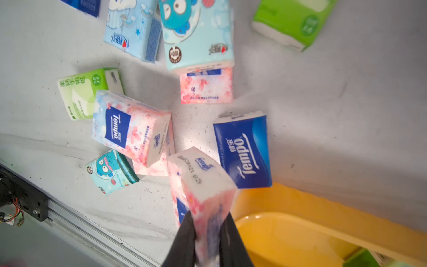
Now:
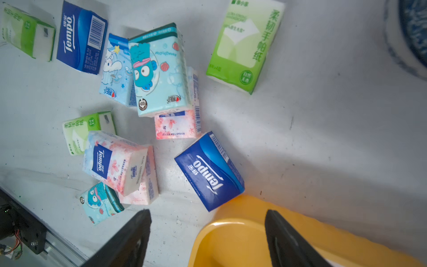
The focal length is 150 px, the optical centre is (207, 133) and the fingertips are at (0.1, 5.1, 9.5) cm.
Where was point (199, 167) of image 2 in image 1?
[239, 145]
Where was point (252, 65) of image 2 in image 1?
[321, 7]
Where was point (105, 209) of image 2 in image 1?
[118, 179]
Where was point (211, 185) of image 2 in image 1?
[242, 168]
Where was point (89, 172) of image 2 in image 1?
[101, 140]
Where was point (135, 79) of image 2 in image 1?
[165, 19]
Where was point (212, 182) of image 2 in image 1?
[245, 166]
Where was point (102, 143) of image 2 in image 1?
[117, 106]
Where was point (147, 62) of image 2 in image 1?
out of view
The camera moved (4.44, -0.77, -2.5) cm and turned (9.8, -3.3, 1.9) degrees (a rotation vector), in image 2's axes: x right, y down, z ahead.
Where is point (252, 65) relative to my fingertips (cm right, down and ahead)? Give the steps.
In image 1: (321, 7)
Lens distortion: small
Without the rotation = (321, 7) rotated by (-9.8, 3.3, -1.9) degrees = (317, 38)
Shift in x = 317 - 252 = 65 px
Pixels from centre = 317 - 207 = 110 px
Depth = (focal length * move right - pixels from centre * move ahead) / shift = (150 * 4.44 - 110 * (-2.5)) / 65 = (666 - (-275)) / 65 = 941 / 65 = 14.5 cm
Right of the camera ~ 4.3 cm
Down from the camera ~ -6.2 cm
Offset = (right, down, depth) - fingertips = (4.3, -6.2, 14.5) - (0.1, 5.1, 9.5) = (4.2, -11.3, 5.0) cm
If I closed now, would that point be between the fingertips? no
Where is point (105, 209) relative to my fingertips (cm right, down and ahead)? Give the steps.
In image 1: (118, 179)
Lens distortion: small
Without the rotation = (118, 179) rotated by (-9.8, 3.3, -1.9) degrees = (126, 210)
Shift in x = 126 - 105 = 21 px
Pixels from centre = 126 - 207 = -81 px
Depth = (focal length * move right - pixels from centre * move ahead) / shift = (150 * 4.44 - (-81) * (-2.5)) / 21 = (666 - 202.5) / 21 = 463.5 / 21 = 22.1 cm
Right of the camera ~ -15.1 cm
Down from the camera ~ 10.4 cm
Offset = (right, down, depth) - fingertips = (-15.1, 10.4, 22.1) - (0.1, 5.1, 9.5) = (-15.2, 5.3, 12.6) cm
If I closed now, would that point be between the fingertips? no
